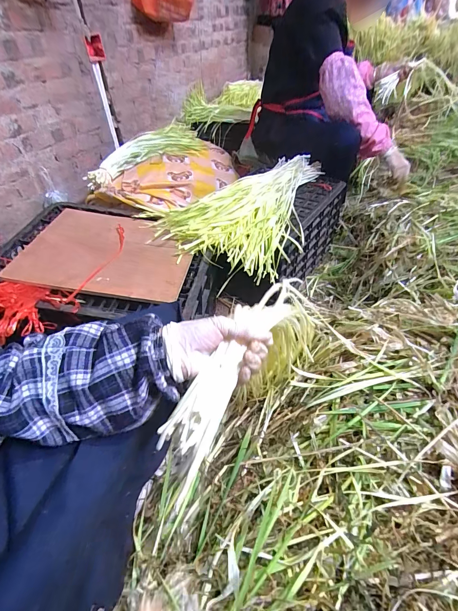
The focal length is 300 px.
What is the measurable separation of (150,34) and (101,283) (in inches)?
54.51

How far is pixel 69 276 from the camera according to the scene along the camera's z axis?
65.4 cm

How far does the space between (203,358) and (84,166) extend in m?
1.28

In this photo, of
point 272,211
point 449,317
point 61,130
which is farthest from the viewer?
point 61,130

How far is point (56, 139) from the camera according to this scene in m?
1.17

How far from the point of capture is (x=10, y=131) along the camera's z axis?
40.21 inches

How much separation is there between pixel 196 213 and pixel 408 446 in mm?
642

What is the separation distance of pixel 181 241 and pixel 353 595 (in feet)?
2.29

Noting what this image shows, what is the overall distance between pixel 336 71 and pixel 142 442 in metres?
1.19

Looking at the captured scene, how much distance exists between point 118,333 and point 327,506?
39.9cm

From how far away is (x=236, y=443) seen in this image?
579 millimetres

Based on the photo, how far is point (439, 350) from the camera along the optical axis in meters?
0.55

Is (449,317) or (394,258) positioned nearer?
(449,317)

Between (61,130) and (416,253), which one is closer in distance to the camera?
(416,253)

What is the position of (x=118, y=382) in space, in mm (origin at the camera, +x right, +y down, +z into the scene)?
(-117, 82, 321)

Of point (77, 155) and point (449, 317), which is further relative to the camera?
point (77, 155)

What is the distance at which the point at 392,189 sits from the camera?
1.06 meters

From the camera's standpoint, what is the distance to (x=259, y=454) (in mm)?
534

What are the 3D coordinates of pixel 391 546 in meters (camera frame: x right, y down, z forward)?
(0.223, 0.331, 0.419)

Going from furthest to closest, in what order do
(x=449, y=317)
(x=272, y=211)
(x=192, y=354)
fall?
(x=272, y=211)
(x=449, y=317)
(x=192, y=354)

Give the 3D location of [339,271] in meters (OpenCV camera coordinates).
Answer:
(0.395, -0.122, 1.084)

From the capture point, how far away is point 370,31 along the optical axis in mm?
1893

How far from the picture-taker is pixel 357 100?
101.8cm
